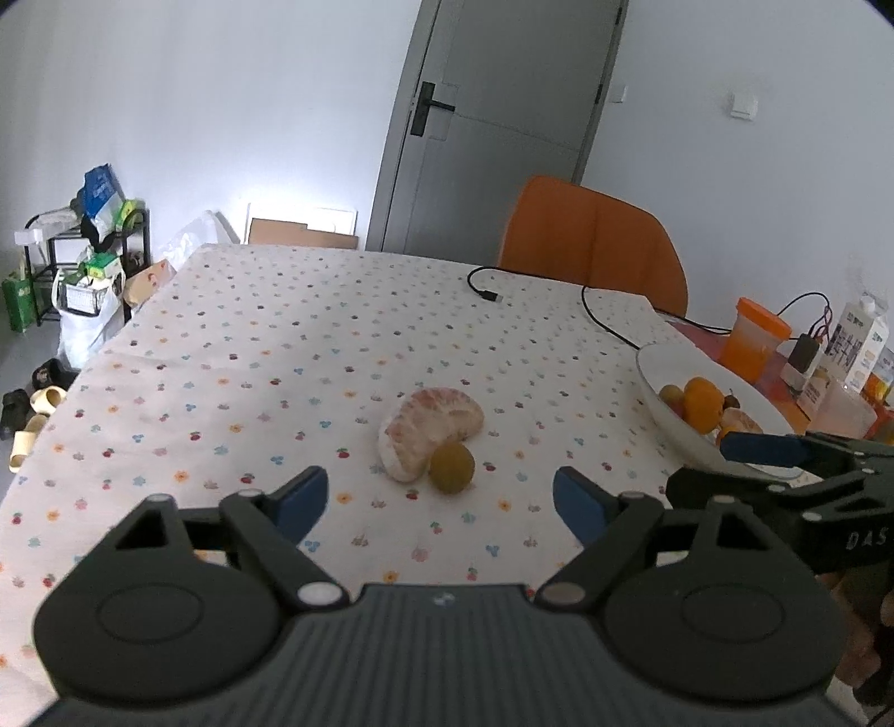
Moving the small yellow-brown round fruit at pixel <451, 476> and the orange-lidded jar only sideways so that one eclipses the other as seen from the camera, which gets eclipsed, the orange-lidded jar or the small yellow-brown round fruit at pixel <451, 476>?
The orange-lidded jar.
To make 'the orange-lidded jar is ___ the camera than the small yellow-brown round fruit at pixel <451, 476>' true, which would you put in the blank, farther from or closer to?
Farther from.
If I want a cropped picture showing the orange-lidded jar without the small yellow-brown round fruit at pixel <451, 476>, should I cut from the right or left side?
Left.
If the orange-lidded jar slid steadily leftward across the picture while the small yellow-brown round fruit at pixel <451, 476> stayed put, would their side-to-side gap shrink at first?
Yes.
